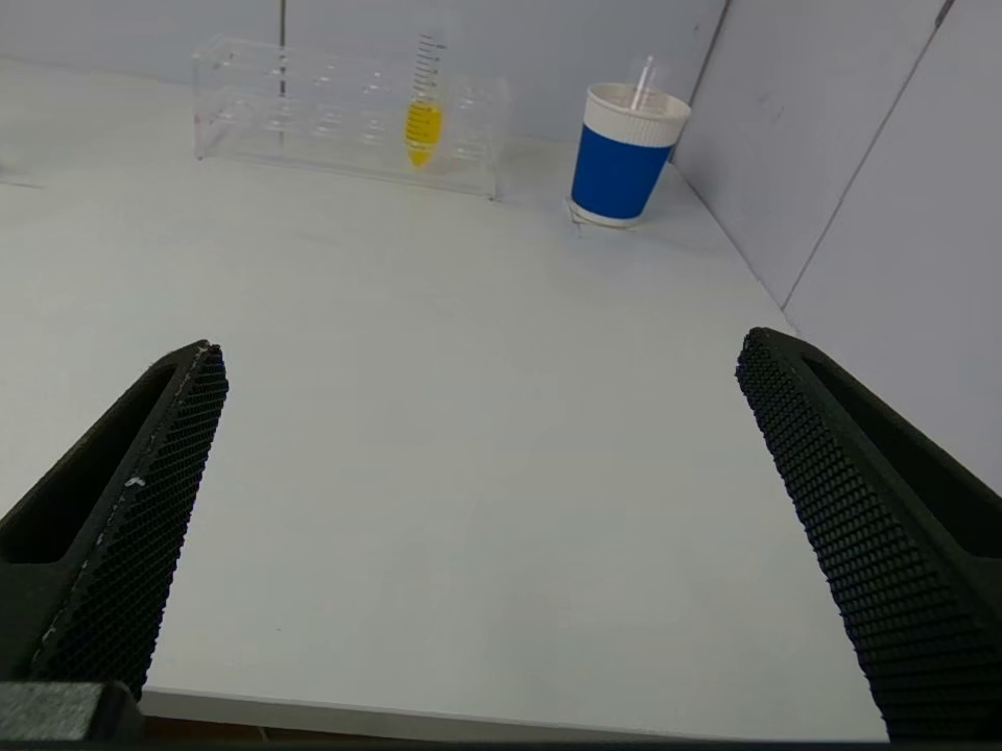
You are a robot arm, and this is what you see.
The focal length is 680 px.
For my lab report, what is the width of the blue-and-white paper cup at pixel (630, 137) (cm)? 6 centimeters
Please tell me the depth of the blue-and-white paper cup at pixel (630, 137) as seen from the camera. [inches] 19 inches
